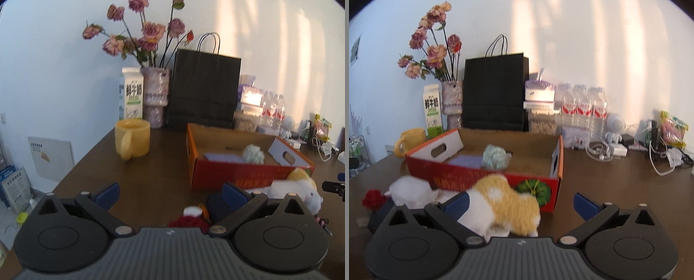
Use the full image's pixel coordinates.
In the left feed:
1. For a two-finger grasp, how wide is the yellow mug at x=131, y=140? [inches]
3.7 inches
2. which one is more distant the black paper bag at x=205, y=88 or the yellow mug at x=131, y=140
The black paper bag
3. Which is nearer in depth, the pale green puff at x=253, y=153 or the milk carton at x=131, y=97?
The pale green puff
